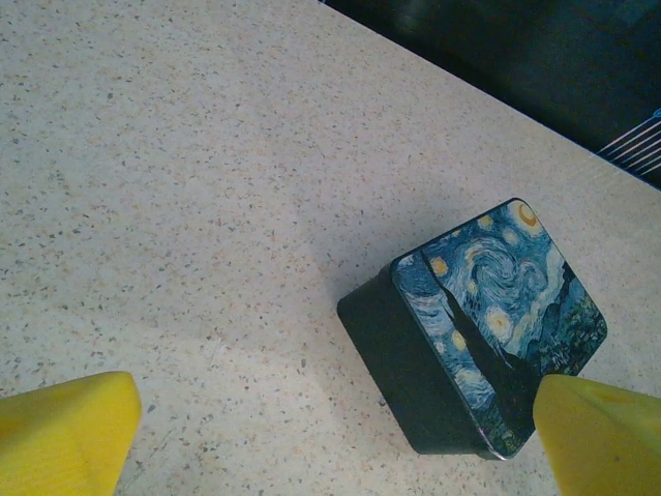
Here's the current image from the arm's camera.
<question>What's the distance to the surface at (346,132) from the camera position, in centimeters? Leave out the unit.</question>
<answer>38.4</answer>
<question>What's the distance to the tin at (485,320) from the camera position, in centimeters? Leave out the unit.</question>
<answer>25.5</answer>
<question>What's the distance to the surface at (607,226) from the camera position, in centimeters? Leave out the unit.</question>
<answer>54.6</answer>
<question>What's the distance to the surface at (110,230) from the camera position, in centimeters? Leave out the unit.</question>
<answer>24.8</answer>
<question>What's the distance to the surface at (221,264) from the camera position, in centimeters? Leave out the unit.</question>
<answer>27.2</answer>
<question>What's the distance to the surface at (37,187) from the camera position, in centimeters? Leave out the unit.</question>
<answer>23.9</answer>
